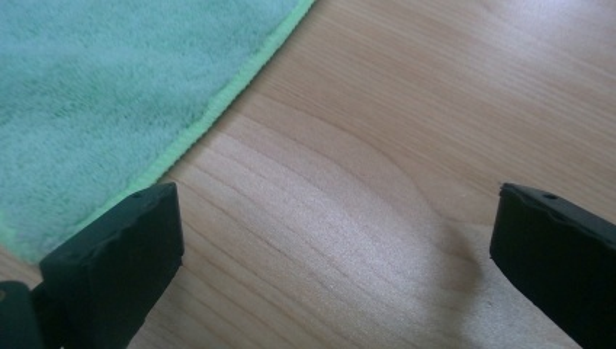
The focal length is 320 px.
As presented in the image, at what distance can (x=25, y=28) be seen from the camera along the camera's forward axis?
0.142m

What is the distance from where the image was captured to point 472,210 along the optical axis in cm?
11.1

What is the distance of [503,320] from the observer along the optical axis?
0.097 m

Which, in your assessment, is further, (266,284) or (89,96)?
(89,96)

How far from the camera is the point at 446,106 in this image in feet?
0.420

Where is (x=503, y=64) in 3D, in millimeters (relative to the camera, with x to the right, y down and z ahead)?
(85, -48, 137)

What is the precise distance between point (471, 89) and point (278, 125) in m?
0.082

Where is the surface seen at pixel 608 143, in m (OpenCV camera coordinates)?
(0.117, -0.012, 0.122)

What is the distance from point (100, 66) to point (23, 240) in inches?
2.94

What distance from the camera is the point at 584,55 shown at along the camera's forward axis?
0.456 feet

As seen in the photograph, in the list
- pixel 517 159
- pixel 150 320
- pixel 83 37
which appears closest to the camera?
pixel 150 320

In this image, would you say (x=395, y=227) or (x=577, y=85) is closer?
(x=395, y=227)

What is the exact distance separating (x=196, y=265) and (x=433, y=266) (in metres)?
0.078

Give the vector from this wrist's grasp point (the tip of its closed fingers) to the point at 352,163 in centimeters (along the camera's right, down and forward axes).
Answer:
(0.8, -1.0, 0.5)

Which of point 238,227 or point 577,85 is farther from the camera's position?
point 577,85

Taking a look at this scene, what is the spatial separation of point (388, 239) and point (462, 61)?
87 millimetres

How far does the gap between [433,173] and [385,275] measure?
42mm

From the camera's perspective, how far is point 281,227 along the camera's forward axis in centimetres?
10.8

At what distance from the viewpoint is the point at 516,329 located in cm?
9.6

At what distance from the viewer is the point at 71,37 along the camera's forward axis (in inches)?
5.52

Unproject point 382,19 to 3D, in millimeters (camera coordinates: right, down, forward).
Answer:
(35, -72, 147)

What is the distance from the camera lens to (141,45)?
13.9 centimetres

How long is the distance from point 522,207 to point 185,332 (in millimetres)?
98

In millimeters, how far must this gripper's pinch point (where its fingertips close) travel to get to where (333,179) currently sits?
5

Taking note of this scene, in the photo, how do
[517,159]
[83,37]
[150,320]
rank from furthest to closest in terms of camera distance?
[83,37] → [517,159] → [150,320]

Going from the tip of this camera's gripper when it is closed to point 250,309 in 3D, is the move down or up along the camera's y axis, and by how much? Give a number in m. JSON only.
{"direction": "down", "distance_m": 0.035}

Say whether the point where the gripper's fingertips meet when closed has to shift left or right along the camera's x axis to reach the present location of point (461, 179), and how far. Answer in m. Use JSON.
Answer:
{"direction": "right", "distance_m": 0.048}
